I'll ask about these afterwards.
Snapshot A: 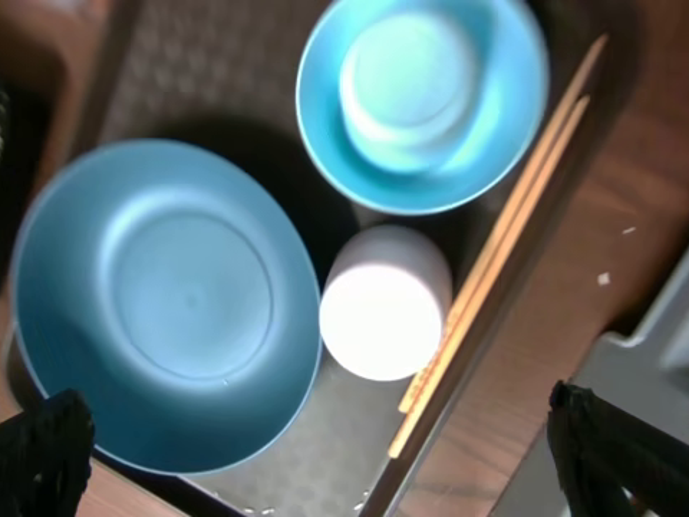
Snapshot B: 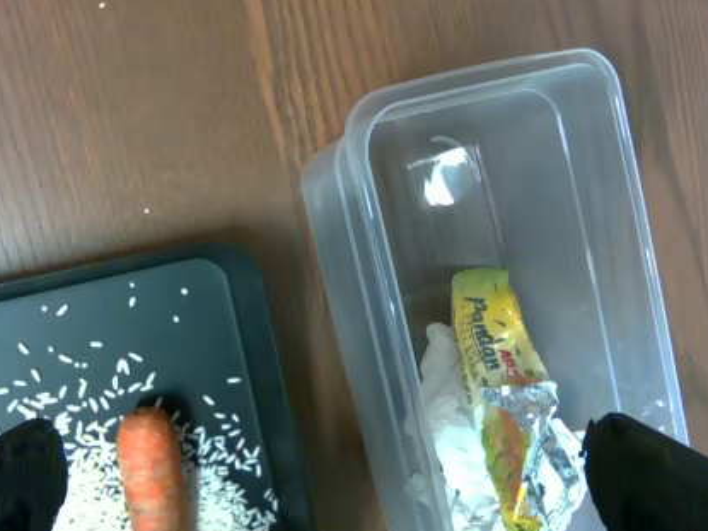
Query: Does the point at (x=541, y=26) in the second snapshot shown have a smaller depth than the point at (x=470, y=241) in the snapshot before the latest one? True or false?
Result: False.
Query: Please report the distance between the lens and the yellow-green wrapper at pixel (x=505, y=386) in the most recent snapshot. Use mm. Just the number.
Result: 300
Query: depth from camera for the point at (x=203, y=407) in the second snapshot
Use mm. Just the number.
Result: 281
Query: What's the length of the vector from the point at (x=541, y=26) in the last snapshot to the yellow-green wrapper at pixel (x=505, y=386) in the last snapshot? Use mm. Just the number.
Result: 227
